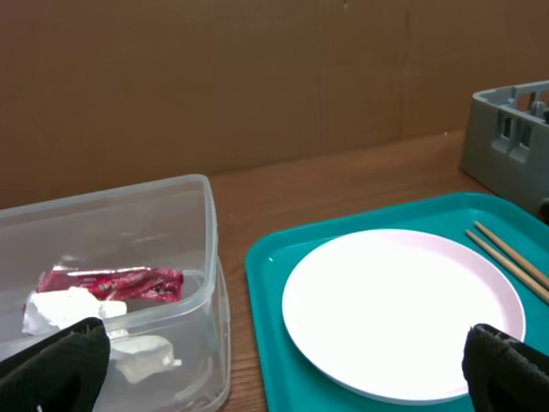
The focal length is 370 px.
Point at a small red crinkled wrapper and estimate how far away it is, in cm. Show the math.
Position in the image: (148, 284)
Edge pixels: (41, 279), (181, 286)
Apparent size = sqrt((181 - 41)**2 + (286 - 279)**2) = 140 px
Real size ~ 11.8 cm
Distance = focal length * real size / apparent size = 370 * 11.8 / 140 = 31.2 cm
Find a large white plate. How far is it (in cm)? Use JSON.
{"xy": [392, 290], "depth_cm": 33.1}
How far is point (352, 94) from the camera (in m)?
0.59
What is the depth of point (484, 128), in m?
0.47
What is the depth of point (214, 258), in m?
0.23
